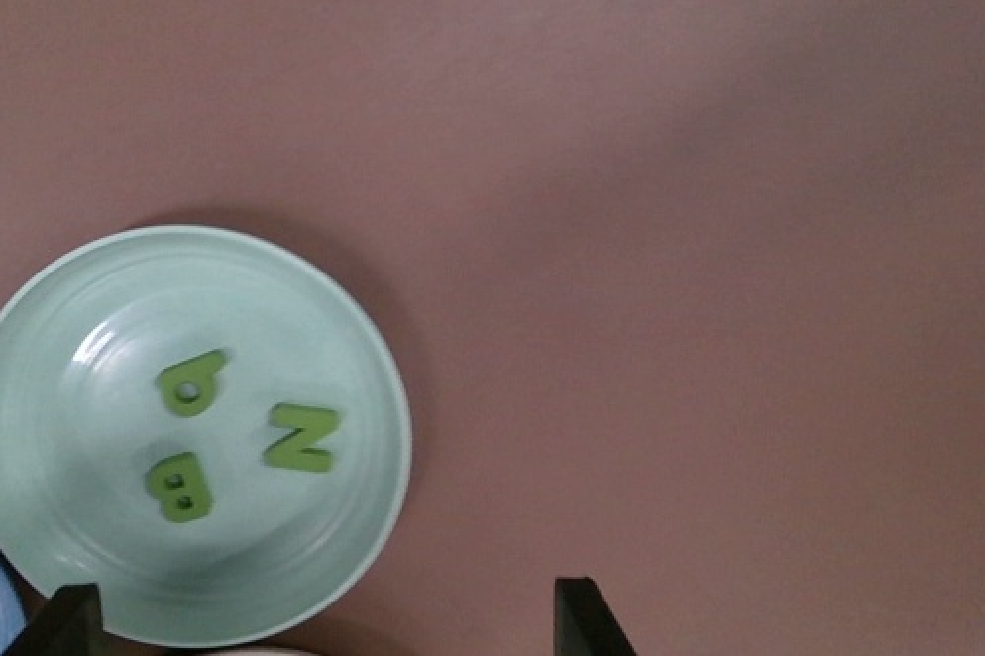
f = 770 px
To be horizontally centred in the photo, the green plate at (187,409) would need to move right.
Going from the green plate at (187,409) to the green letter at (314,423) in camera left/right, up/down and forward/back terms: 2.3 inches right, 0.3 inches down and 0.2 inches forward.
